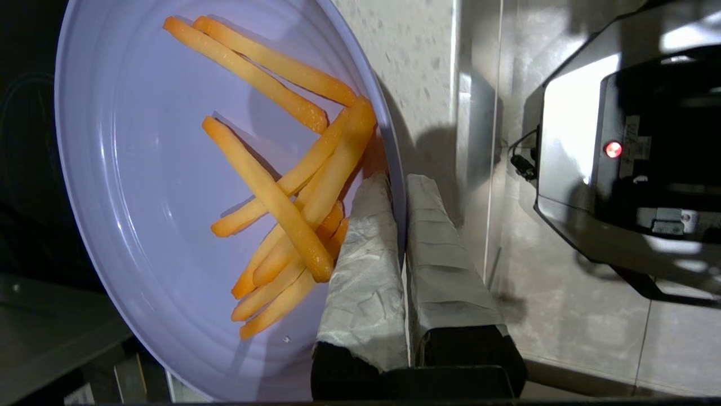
- Please tell me the depth of the point at column 108, row 383 as seen from the camera.
- Roughly 23.2 cm.
- The point at column 629, row 296 and the point at column 141, row 66: distance?
- Roughly 109.0 cm.
- How far does the point at column 141, row 66 lie from the point of view of this shot?
- Roughly 18.6 cm.
